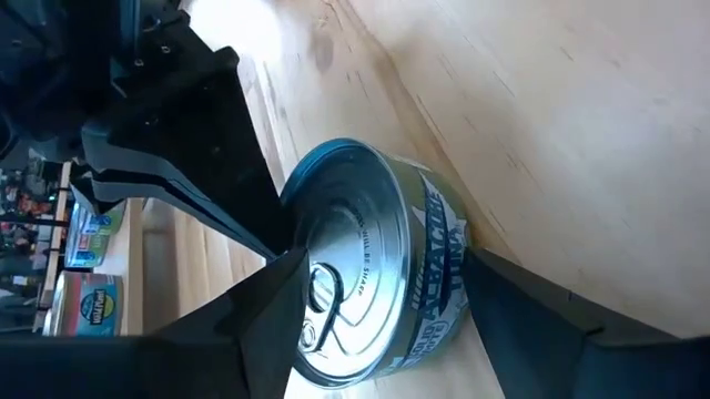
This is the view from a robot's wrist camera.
how far the surface at (288, 234) from the surface at (620, 376)
Answer:
Close to 122 mm.
So how far away from us is the surface at (288, 234) in this picture?
Answer:
Roughly 153 mm from the viewpoint.
Quick one: depth of the surface at (423, 294)?
Answer:
100 mm.
Measure how much further back the surface at (191, 241) is relative to the surface at (388, 193).
Answer:
Approximately 229 mm.
Need to know the nearer one: the surface at (317, 100) or the surface at (620, 376).
Answer:
Looks like the surface at (620, 376).
